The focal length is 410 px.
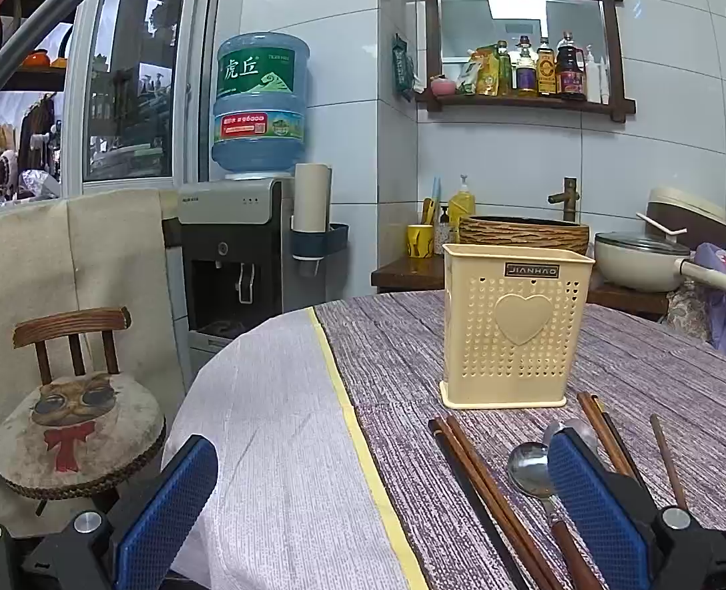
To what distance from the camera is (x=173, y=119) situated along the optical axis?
101.9cm

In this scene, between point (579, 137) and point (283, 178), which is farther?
point (579, 137)

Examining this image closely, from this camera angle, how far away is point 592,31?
1.068 metres

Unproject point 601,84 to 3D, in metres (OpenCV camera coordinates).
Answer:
(0.776, -0.713, 1.058)

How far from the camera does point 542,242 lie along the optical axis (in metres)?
0.940

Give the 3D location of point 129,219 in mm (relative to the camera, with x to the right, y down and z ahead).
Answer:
(-587, -195, 901)

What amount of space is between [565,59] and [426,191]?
69.7 centimetres

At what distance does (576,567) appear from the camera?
0.180m

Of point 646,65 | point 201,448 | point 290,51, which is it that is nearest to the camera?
point 201,448

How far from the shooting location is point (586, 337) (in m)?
0.570

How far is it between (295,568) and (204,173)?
1.175 m

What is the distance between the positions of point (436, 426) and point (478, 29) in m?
1.446

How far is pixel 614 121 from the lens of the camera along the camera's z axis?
1.114m

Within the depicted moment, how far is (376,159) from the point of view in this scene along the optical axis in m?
1.082

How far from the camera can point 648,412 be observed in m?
0.345

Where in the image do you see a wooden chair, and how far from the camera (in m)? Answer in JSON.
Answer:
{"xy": [77, 424], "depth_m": 0.499}

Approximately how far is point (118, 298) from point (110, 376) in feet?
0.942

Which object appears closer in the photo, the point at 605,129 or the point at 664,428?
the point at 664,428

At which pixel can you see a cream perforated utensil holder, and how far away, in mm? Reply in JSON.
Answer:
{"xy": [515, 325], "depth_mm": 358}

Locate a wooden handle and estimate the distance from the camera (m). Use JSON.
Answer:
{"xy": [554, 520], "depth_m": 0.225}

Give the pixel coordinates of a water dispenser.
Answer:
(247, 243)
